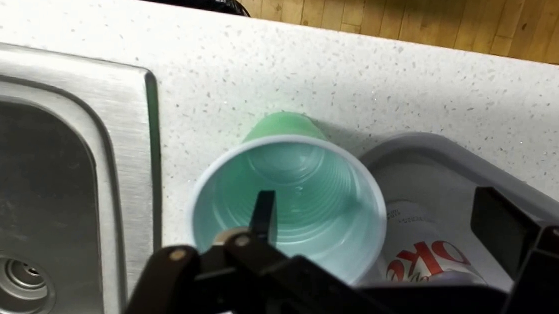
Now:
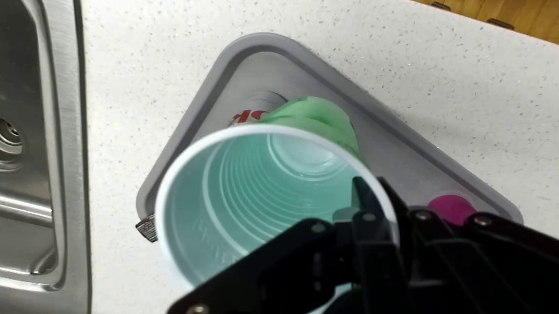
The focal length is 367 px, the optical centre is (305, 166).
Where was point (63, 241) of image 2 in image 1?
out of view
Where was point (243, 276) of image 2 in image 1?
on the gripper
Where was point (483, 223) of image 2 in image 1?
on the gripper
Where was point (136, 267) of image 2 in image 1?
out of view
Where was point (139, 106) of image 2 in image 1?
hidden
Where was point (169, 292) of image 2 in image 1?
out of view
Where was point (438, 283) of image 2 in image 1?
on the gripper
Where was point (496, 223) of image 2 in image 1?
on the gripper
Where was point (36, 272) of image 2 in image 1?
out of view
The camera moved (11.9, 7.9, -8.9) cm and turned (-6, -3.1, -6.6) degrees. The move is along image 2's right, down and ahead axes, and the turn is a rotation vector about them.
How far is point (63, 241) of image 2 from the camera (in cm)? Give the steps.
Match in image 1: out of view, so can't triangulate
Depth by eye ~ 49.8 cm
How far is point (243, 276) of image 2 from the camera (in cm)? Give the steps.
Match in image 1: it moves with the camera, so can't triangulate
Depth by eye ~ 9.8 cm
